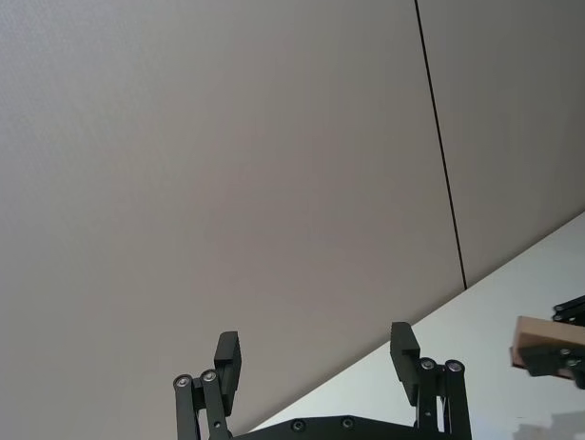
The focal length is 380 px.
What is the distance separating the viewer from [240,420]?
0.425 metres

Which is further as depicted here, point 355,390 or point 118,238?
point 355,390

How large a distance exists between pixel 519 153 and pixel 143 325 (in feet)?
1.896

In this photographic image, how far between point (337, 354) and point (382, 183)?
0.734ft

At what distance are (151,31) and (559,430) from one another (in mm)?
482

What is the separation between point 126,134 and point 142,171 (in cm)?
3.5

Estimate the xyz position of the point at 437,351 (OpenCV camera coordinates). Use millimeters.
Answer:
(154, 140, 396)

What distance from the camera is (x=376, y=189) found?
464 mm

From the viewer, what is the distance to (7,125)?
0.295m

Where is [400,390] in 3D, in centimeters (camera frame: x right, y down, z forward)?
(10.7, 16.7, 36.5)

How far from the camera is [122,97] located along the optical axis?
1.074 ft

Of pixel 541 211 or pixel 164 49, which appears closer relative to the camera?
pixel 164 49

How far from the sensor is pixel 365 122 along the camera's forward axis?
443mm

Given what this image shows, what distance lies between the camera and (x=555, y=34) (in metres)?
0.568

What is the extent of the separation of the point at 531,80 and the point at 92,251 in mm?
633

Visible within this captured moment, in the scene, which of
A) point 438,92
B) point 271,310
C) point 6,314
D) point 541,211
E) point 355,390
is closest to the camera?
point 6,314

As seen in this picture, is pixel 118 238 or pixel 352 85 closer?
pixel 118 238

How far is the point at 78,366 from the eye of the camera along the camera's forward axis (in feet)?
1.134

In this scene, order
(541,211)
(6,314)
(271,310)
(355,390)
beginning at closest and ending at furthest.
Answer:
(6,314), (355,390), (271,310), (541,211)

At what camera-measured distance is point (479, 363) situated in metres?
0.372

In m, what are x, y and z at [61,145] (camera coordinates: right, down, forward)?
(-0.195, -0.063, 0.313)

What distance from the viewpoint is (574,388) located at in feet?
1.092

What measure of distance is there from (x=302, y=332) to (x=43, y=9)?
39.7 cm
